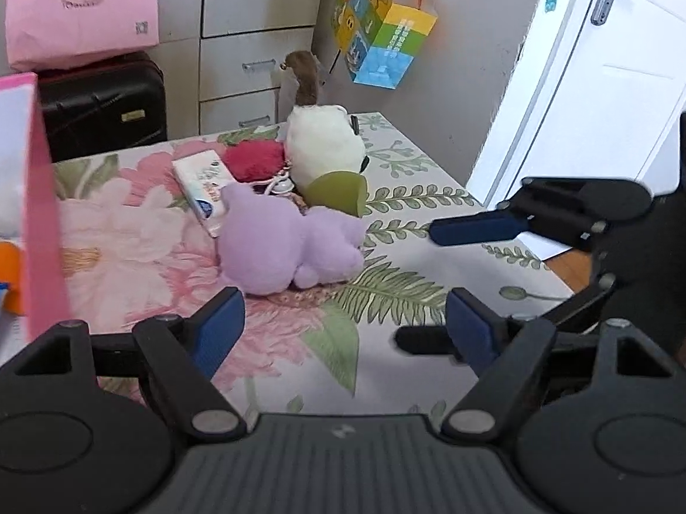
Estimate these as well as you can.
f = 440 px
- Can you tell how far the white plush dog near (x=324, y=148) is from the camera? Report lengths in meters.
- 0.359 meters.
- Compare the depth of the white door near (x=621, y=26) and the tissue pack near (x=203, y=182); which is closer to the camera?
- The closer one is the tissue pack.
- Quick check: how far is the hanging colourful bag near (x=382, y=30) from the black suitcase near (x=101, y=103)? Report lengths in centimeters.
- Straight line: 55.2 centimeters.
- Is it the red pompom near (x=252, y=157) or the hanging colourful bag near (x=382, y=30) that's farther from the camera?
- The hanging colourful bag is further.
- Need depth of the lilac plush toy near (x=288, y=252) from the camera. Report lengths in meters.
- It's about 0.285 meters away.
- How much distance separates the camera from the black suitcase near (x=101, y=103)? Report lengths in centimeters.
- Its depth is about 72.6 centimeters.
